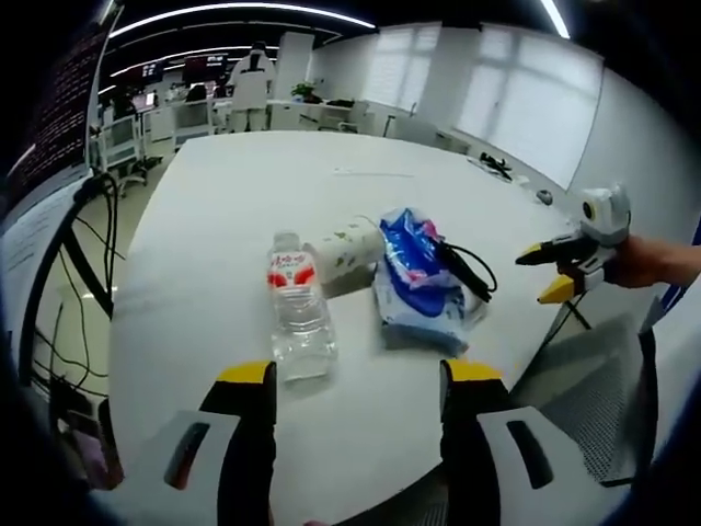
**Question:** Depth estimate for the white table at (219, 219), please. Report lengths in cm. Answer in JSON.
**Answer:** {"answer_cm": 33.3}

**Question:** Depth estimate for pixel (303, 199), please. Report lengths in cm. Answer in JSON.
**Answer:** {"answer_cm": 43.0}

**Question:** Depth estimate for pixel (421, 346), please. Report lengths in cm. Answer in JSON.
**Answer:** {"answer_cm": 23.9}

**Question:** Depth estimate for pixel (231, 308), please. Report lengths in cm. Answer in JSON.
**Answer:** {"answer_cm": 22.3}

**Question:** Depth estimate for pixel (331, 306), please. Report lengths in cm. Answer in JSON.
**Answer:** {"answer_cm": 25.8}

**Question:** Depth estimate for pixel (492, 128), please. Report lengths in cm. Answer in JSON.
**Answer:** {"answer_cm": 206.1}

